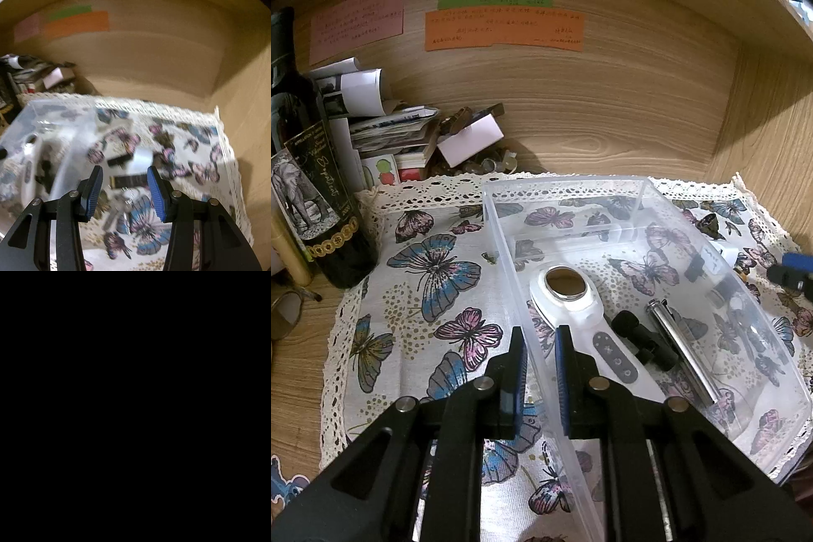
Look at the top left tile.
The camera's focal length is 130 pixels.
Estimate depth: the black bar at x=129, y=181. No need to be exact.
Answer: 19 cm.
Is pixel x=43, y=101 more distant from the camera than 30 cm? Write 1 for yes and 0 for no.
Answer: 0
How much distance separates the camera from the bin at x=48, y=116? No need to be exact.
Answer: 28 cm.
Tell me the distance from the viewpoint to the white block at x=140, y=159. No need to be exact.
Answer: 20 cm.
